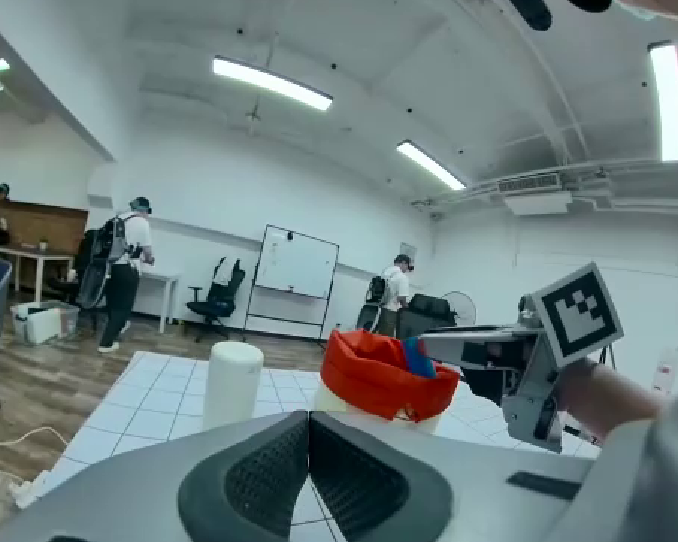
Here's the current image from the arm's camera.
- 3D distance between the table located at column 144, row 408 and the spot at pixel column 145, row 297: 10.5 ft.
